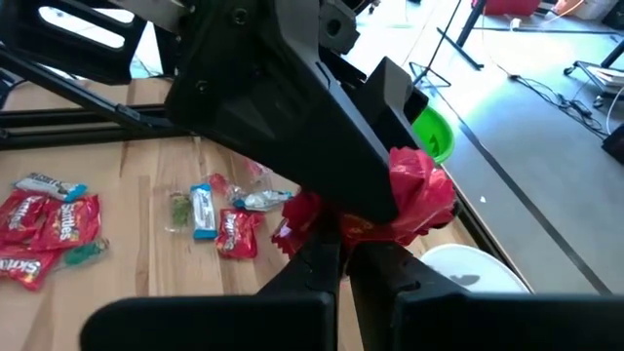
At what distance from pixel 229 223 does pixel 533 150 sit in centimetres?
240.9

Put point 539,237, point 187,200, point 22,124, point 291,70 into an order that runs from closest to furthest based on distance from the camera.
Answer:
point 291,70, point 187,200, point 22,124, point 539,237

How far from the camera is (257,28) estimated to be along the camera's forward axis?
0.320ft

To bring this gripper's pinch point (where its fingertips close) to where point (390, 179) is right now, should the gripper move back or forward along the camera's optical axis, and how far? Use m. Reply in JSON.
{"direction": "back", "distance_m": 0.025}

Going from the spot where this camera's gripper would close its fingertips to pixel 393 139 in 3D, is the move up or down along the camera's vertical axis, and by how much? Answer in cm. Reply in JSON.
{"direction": "up", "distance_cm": 3.2}

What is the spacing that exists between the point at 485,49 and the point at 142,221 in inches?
138.69

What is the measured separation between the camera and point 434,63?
9.144 ft

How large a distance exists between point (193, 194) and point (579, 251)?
204.3 cm

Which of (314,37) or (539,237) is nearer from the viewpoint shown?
(314,37)

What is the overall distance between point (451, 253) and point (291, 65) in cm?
35.7

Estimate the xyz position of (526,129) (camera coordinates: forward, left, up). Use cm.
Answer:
(235.9, -156.3, 34.7)

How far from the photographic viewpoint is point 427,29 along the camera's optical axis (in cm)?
322.6

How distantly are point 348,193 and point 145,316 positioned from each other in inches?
2.39

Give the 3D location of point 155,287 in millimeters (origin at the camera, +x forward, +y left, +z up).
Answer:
(397, 205, -141)

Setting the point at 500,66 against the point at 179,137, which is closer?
the point at 179,137

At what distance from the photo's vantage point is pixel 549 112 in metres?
2.57

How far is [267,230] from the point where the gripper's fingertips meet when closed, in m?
0.38

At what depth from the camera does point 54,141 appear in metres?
0.51

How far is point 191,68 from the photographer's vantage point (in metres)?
0.10

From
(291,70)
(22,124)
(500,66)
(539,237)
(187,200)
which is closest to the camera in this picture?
(291,70)

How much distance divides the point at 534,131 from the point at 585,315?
9.328 ft

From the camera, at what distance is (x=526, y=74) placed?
2898 mm

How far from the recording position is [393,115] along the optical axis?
0.12 m

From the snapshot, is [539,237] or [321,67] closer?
[321,67]

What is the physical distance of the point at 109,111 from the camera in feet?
1.62

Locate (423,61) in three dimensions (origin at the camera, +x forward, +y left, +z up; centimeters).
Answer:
(276.2, -92.6, 99.4)

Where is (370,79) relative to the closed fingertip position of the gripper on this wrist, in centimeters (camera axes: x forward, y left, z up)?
(3.2, -1.3, 6.1)
